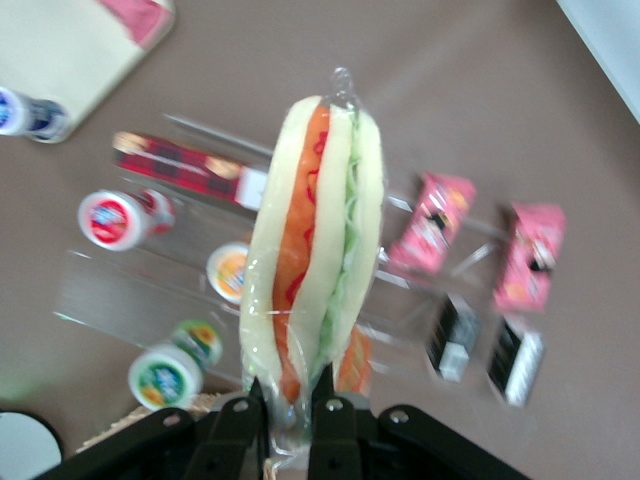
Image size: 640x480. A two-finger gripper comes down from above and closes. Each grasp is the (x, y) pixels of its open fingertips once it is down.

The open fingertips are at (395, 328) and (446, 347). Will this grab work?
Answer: No

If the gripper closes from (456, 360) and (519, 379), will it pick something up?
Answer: No

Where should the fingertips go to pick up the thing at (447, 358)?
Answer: [[423, 327], [481, 336]]

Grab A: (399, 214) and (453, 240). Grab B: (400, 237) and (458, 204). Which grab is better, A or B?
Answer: A

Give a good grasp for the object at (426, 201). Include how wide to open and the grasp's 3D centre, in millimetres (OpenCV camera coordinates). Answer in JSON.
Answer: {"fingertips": [[398, 209], [459, 233]], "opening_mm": 82, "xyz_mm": [131, -24, 481]}

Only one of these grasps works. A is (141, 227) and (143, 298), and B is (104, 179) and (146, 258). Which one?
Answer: B

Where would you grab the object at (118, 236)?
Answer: [[116, 181], [136, 256]]

